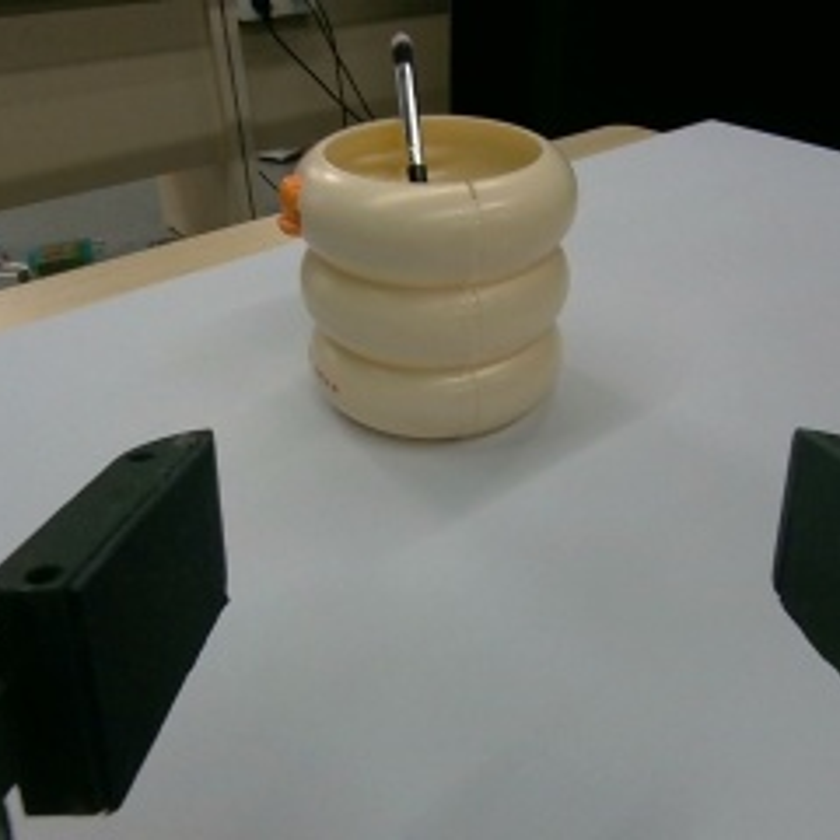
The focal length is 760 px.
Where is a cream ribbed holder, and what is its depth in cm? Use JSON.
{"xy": [432, 260], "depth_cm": 24.1}
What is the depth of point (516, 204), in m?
0.24
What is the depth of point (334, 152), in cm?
28.2
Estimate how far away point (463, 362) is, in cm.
26.6
